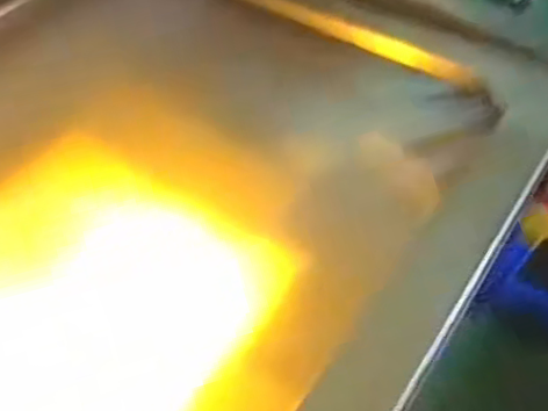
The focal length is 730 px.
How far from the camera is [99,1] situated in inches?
45.94

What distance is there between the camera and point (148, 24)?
1158 millimetres

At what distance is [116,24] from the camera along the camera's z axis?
45.10 inches

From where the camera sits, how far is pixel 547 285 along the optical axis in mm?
1797

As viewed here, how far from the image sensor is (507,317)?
6.007ft

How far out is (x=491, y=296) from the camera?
1.830 metres

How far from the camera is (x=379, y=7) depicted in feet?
4.047
